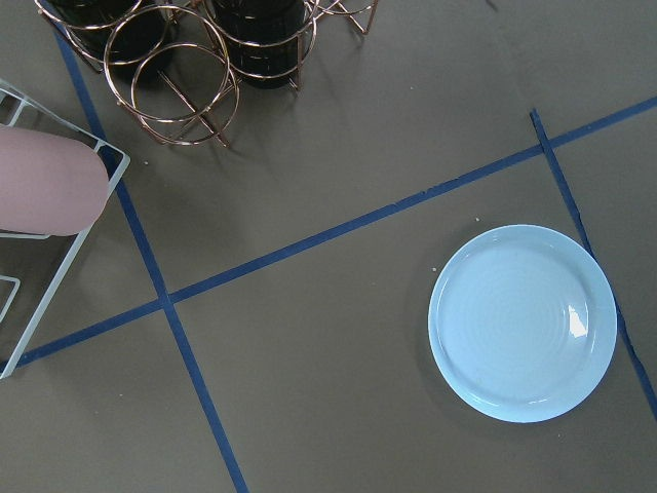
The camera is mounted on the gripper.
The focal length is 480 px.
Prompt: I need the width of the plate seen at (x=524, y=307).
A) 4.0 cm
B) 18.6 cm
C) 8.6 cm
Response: B

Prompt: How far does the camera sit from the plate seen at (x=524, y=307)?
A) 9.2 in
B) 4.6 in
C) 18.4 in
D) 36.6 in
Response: C

